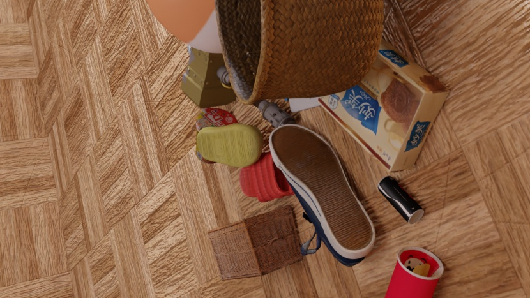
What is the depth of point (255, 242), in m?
1.165
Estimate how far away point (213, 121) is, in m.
1.328
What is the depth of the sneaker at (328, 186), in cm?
106.9
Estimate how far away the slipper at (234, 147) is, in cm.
125.0
